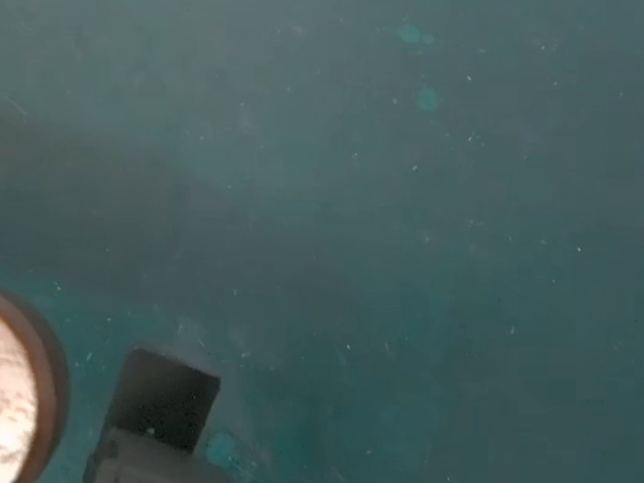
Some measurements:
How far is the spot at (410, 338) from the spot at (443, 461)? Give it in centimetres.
5.5

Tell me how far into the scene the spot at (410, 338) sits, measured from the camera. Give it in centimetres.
32.4

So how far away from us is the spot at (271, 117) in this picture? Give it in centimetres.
35.2

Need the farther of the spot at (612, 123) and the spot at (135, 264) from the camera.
spot at (612, 123)

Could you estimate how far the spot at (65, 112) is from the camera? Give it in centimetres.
30.9

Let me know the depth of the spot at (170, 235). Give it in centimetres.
30.1

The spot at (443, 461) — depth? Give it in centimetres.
30.3

